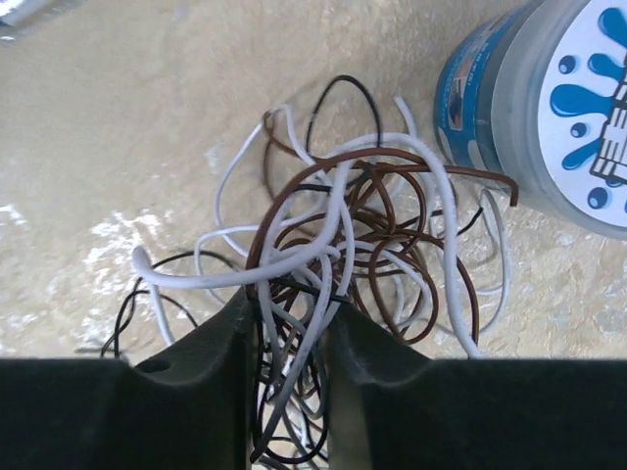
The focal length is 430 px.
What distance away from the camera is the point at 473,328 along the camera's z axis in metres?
0.185

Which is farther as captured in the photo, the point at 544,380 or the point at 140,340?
the point at 140,340

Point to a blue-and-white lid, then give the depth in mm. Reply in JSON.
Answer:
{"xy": [597, 108], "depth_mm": 97}

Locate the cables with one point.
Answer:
(352, 235)

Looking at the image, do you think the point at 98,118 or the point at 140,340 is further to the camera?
the point at 140,340

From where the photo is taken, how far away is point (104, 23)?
0.496ft

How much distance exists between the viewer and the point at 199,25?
0.501 ft

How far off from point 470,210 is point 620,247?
0.220ft

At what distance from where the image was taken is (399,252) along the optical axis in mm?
164

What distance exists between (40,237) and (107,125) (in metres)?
0.057

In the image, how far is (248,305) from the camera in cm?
11.4

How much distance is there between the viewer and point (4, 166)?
16.4 centimetres

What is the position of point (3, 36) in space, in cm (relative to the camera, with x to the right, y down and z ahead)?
(-11.4, -7.3, 15.1)

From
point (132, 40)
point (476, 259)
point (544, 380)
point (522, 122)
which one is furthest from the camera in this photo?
point (476, 259)

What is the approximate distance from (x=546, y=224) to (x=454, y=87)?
0.076m

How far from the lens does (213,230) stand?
174 millimetres

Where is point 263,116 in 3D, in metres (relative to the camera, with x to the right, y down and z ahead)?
(-0.019, -0.045, 0.162)

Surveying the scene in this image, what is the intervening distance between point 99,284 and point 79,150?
57 millimetres

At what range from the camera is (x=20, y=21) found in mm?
146
